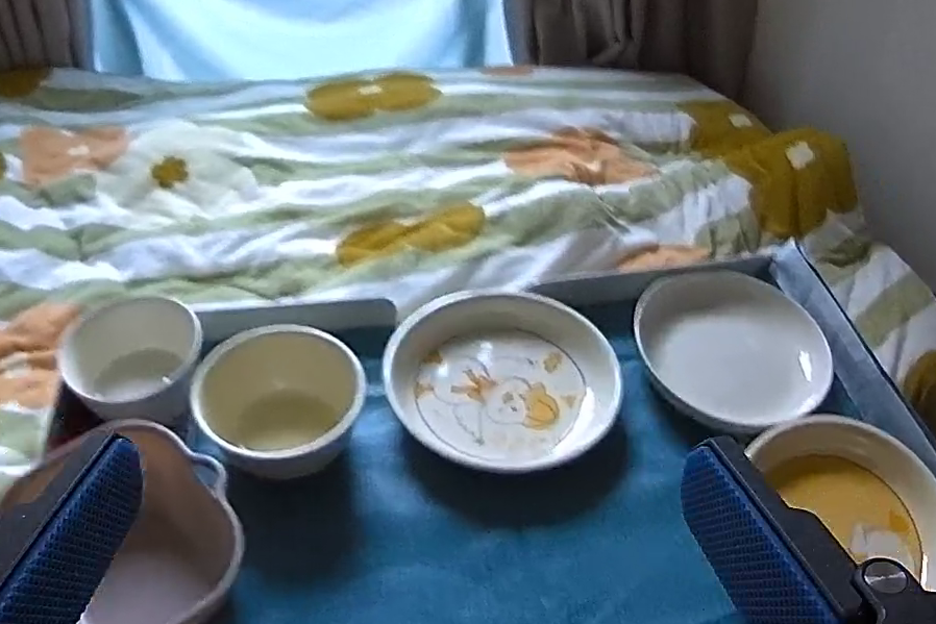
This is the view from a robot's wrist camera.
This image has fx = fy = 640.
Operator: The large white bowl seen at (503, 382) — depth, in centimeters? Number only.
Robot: 45.5
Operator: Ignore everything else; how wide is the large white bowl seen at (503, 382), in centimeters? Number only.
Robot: 16.6
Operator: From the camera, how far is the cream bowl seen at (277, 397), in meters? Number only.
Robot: 0.432
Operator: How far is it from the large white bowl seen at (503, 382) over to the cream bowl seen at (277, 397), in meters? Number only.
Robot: 0.161
